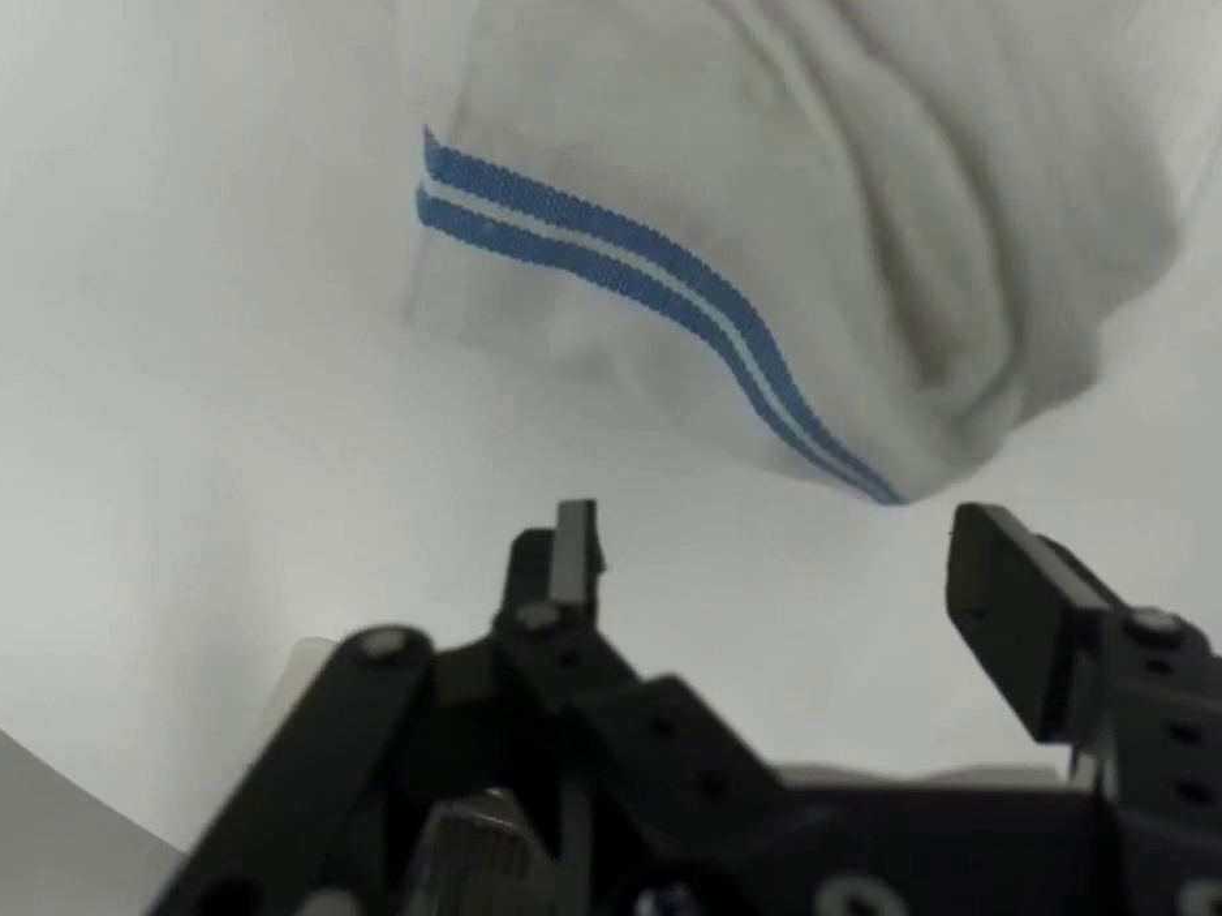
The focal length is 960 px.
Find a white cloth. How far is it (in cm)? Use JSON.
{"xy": [796, 194], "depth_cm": 23.7}
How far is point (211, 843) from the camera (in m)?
0.09
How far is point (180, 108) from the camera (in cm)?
27.5
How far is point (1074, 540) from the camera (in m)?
0.30
